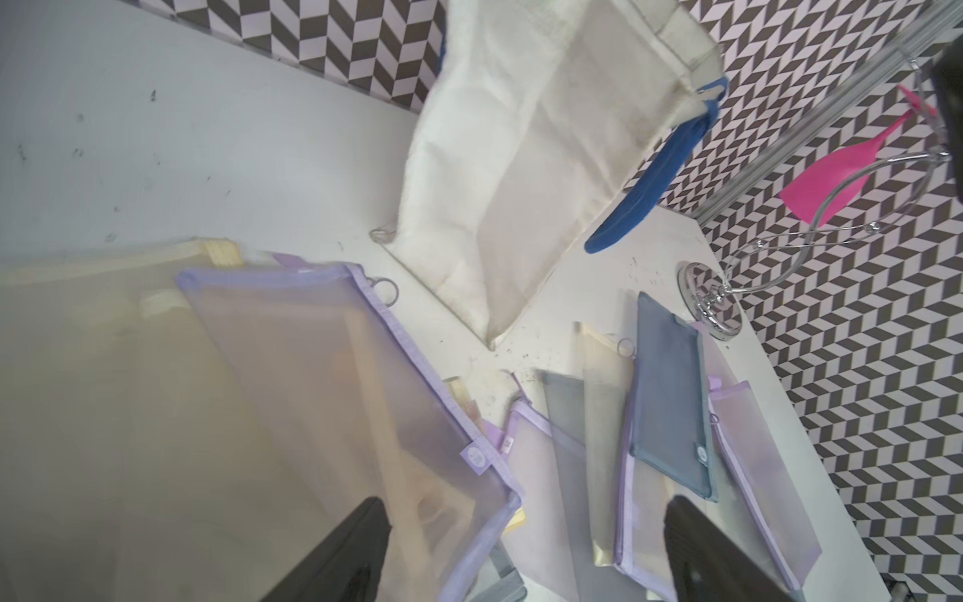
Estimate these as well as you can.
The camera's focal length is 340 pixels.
Query: Is the beige pouch seen at (104, 339) on the gripper's right or left side?
(1) right
(2) left
Result: 2
Query: How far must you still advance to be level with the beige pouch seen at (104, 339)?
(1) 109 mm
(2) 234 mm
Result: 1
